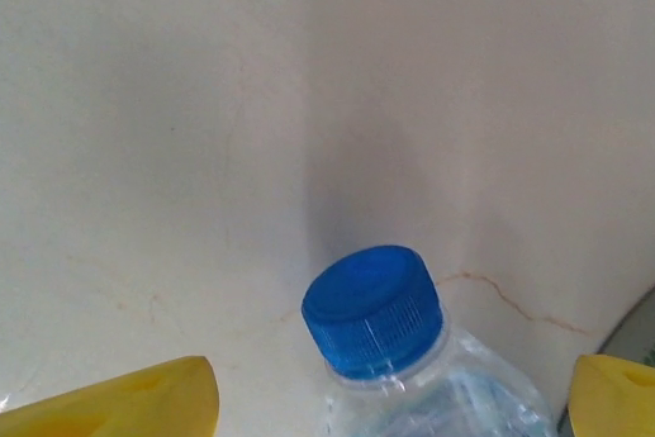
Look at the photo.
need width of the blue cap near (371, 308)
3.0cm
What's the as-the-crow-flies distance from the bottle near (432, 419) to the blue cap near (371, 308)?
3.5cm
